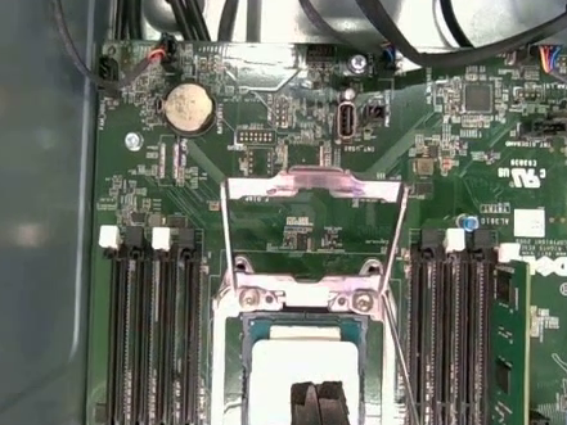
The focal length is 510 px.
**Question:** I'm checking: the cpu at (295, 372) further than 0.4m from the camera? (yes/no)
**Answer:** No.

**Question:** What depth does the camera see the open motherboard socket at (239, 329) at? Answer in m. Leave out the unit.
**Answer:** 0.214

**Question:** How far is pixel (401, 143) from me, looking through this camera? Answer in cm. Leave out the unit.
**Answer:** 21.6

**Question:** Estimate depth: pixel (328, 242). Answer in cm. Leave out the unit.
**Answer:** 21.6

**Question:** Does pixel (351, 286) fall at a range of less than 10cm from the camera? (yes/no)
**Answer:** No.

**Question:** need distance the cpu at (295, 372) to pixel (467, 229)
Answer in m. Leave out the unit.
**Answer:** 0.090

